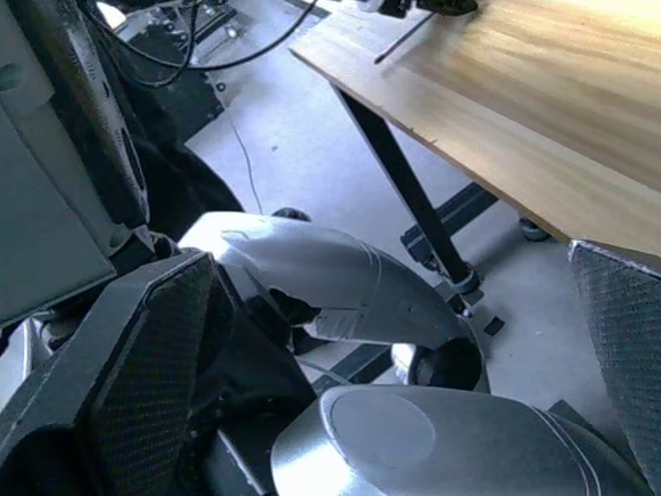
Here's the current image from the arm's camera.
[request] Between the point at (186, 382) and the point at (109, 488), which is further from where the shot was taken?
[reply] The point at (186, 382)
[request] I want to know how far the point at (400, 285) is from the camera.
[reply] 526 mm
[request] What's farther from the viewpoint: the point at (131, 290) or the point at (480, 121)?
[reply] The point at (480, 121)
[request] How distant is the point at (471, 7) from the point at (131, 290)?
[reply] 564 mm
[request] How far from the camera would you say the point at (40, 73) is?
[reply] 163 mm
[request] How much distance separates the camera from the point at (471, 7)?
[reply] 544 mm
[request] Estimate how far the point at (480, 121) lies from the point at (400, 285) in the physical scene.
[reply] 182 mm
